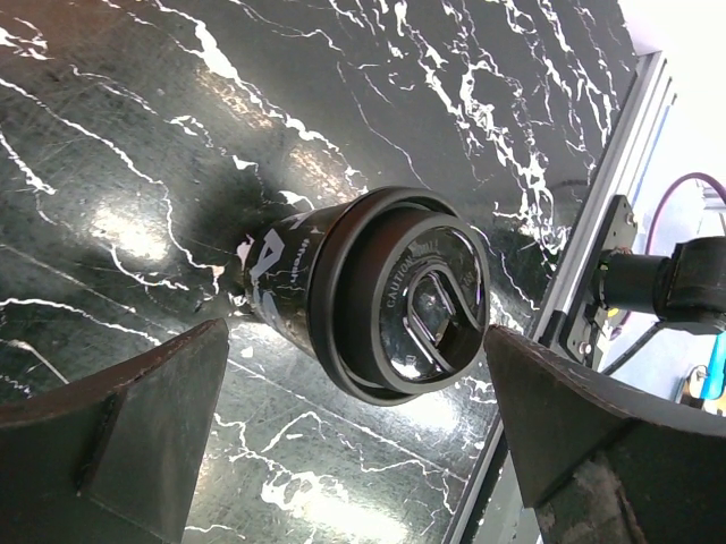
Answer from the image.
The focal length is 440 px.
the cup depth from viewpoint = 6 inches.
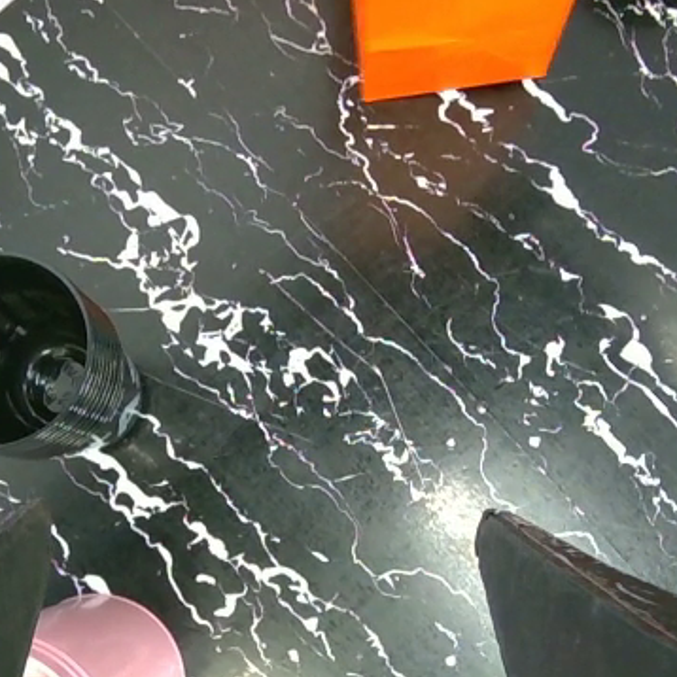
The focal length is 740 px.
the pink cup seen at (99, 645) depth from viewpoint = 14 inches.
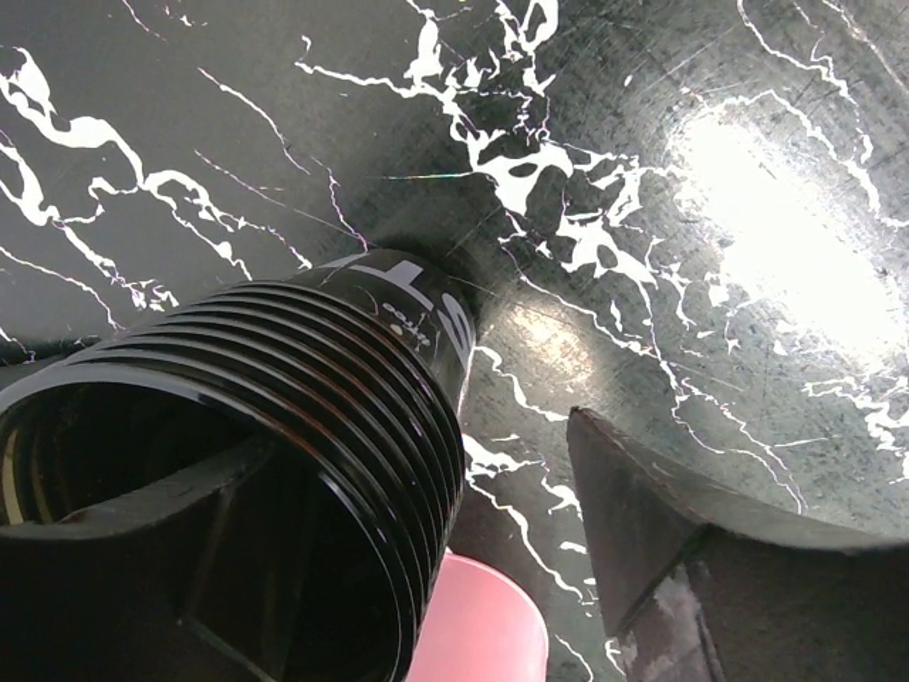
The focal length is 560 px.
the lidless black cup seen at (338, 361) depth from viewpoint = 4 inches.
